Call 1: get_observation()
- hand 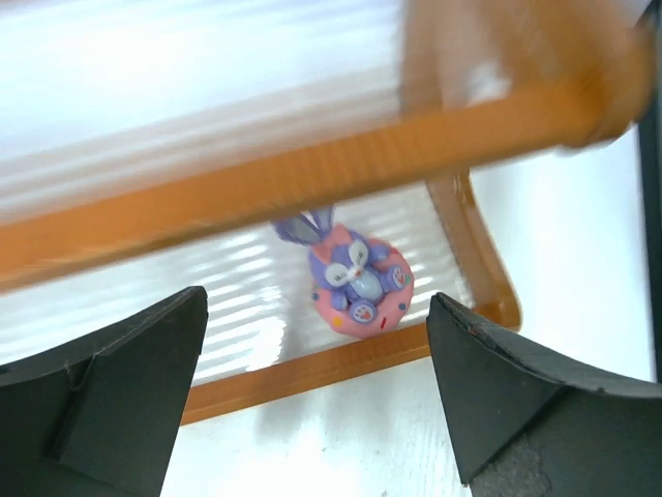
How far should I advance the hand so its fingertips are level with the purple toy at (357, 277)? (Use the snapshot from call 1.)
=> 5.7cm
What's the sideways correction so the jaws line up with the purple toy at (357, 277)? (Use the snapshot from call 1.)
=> 2.1cm to the right
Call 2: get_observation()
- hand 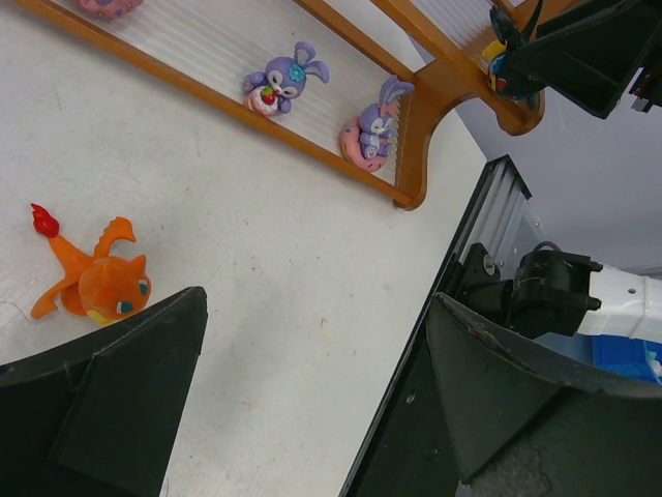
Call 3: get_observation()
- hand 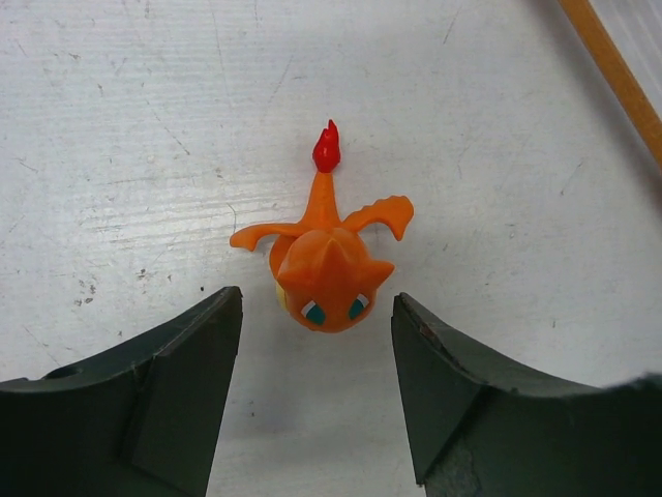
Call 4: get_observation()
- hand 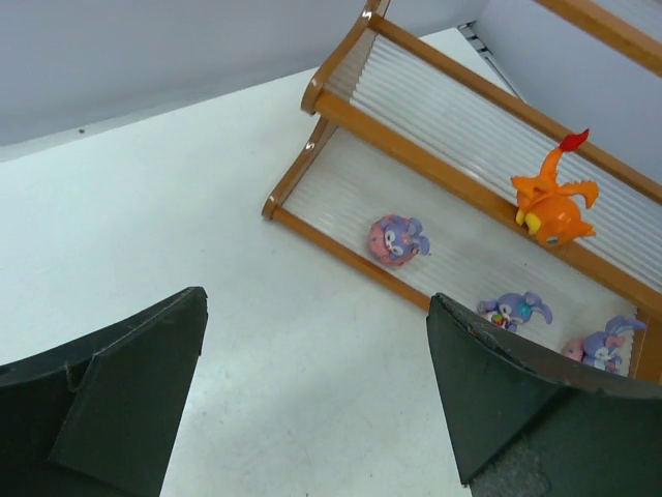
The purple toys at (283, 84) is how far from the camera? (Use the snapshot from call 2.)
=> 34.7cm
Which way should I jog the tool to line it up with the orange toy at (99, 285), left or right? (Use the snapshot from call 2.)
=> left
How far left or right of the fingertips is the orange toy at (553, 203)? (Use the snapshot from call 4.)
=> 17.7cm to the right
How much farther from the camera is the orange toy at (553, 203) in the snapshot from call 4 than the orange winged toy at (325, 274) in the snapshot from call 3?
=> 17.9cm
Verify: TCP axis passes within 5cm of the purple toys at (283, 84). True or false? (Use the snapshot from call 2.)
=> false
